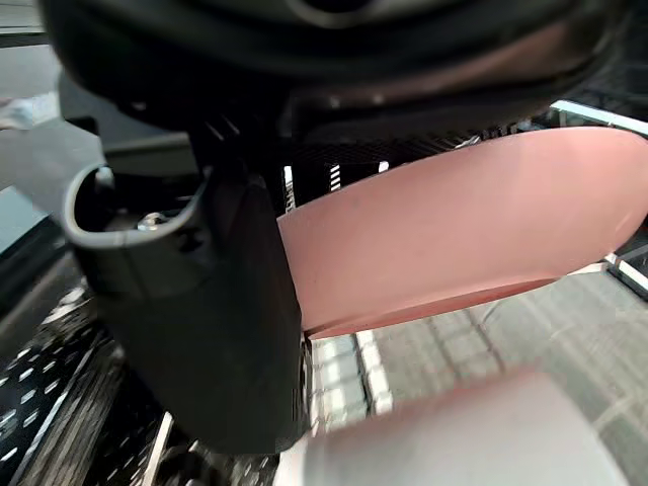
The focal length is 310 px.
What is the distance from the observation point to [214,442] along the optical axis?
67 millimetres

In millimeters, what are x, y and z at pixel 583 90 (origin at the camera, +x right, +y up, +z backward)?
(120, 74, -143)

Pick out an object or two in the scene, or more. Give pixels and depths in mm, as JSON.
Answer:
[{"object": "pink cup", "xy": [467, 232], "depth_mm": 79}]

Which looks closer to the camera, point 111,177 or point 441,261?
point 111,177

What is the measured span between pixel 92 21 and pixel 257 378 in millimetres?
62

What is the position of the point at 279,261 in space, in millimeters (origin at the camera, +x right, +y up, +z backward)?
(-10, -3, -65)

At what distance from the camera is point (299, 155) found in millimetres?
65

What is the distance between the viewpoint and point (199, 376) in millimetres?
57

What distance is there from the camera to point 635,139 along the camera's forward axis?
0.244ft

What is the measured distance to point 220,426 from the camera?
6.5 cm

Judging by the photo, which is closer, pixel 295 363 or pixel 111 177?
pixel 111 177

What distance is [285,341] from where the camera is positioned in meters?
0.067

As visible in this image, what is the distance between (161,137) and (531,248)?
3.50 inches

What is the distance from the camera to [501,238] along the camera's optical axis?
0.081 metres

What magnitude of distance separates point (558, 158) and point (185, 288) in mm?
87

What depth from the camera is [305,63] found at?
43 mm
